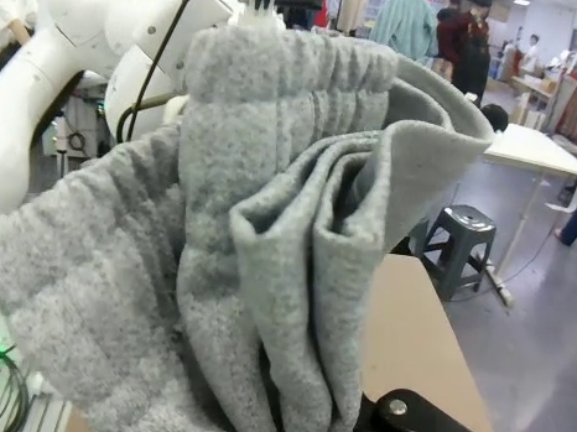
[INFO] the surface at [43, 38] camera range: 60 cm
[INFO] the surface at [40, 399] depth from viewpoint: 64 cm
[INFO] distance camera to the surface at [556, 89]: 426 cm
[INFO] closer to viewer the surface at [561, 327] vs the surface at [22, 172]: the surface at [22, 172]
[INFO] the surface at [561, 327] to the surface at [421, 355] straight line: 204 cm
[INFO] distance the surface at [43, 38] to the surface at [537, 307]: 266 cm
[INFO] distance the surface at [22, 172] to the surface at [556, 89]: 518 cm
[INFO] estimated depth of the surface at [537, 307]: 233 cm
